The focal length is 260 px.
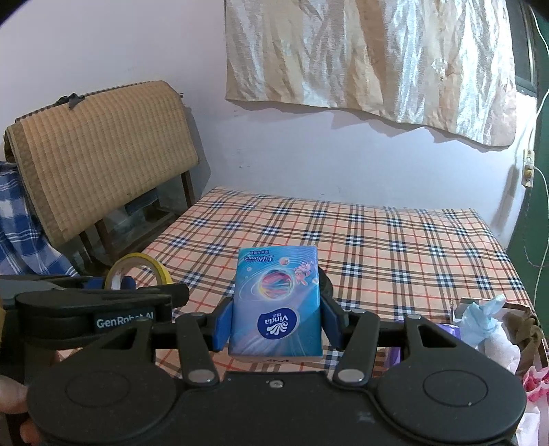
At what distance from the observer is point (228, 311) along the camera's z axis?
11.9cm

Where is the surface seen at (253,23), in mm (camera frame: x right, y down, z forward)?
(-92, -851, 726)

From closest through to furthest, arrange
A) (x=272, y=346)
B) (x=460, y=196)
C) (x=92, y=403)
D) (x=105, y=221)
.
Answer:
(x=92, y=403) < (x=272, y=346) < (x=460, y=196) < (x=105, y=221)

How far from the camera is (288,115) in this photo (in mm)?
978

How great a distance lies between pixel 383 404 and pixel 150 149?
1.021 meters

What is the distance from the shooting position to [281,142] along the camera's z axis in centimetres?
105.5

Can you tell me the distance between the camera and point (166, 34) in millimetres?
861

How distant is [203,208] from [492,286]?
740mm

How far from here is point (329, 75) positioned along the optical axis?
2.704 ft

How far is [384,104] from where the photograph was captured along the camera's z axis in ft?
2.654

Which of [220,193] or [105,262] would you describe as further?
[105,262]

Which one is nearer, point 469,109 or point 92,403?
point 92,403

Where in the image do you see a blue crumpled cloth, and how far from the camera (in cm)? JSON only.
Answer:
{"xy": [480, 321], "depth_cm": 25.7}

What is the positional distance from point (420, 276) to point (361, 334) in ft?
1.401

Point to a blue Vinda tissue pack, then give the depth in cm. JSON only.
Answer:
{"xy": [276, 309], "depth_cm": 12.5}

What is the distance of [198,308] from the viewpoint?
15.90 inches

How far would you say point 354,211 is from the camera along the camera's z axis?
635 mm

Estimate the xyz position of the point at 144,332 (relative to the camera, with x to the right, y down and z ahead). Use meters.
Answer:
(-0.046, 0.031, 0.076)

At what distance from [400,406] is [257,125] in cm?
114.6
